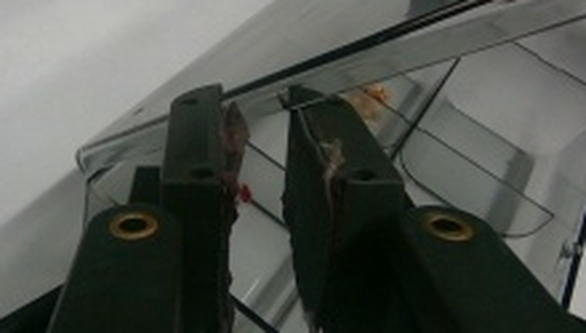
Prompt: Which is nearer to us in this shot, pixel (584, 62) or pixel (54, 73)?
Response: pixel (54, 73)

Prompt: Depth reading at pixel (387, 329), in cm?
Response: 8.5 centimetres

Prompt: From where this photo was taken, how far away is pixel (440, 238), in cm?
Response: 7.5 centimetres

